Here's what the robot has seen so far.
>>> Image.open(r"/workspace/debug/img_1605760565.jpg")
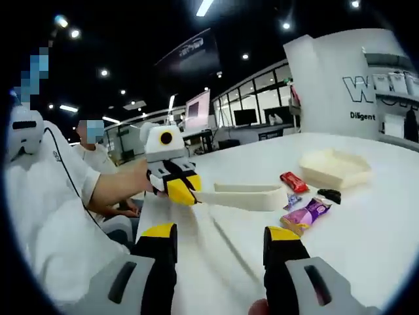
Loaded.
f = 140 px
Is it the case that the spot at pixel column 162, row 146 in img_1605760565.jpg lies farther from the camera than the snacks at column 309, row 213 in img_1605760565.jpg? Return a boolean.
True
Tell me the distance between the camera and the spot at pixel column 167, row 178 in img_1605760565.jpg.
194 millimeters
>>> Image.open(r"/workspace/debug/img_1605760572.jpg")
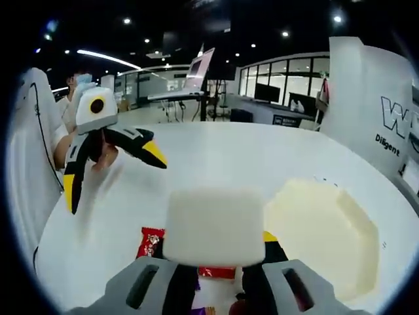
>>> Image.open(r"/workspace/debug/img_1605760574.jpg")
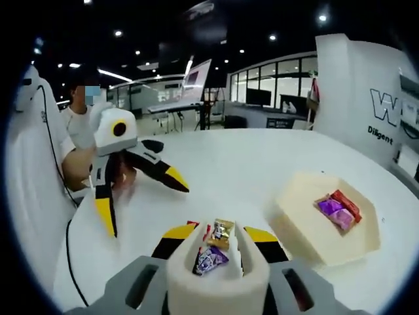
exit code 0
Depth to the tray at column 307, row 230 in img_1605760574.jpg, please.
147 millimeters
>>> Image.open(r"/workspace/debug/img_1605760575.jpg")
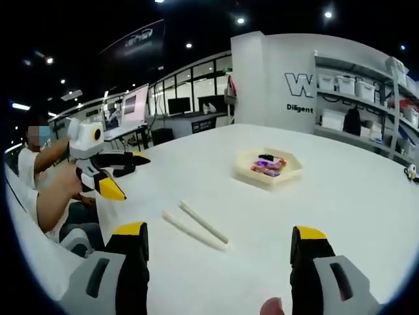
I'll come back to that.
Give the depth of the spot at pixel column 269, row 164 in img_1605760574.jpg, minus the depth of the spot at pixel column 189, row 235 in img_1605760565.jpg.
157 millimeters
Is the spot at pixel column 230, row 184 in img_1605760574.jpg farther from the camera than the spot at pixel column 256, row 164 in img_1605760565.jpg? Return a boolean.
False
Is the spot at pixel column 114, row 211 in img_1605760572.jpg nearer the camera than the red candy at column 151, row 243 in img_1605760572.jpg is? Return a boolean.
False
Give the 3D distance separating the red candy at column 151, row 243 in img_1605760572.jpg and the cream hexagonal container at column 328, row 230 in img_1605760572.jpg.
233 millimeters
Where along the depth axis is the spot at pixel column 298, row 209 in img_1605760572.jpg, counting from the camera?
173 millimeters
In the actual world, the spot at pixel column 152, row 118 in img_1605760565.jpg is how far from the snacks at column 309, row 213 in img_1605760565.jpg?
5654 millimeters
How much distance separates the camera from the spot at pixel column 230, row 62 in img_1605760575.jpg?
3183 millimeters
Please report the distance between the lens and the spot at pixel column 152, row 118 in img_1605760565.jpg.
4772 millimeters
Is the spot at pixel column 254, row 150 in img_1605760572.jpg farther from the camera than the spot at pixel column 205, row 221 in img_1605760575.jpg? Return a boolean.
True
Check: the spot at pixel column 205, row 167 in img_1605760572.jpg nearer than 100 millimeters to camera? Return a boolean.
False
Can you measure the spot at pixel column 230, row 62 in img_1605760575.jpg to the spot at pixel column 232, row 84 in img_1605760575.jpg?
1377 millimeters
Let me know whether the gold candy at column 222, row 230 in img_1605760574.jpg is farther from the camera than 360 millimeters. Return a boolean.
False
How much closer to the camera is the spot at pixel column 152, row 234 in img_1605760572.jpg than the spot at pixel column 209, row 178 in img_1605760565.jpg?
278 millimeters
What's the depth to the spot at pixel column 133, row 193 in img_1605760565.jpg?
294 millimeters
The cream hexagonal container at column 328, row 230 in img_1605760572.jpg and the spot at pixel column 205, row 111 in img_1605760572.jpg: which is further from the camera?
The spot at pixel column 205, row 111 in img_1605760572.jpg
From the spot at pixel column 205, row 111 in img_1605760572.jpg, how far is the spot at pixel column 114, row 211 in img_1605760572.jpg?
782 millimeters
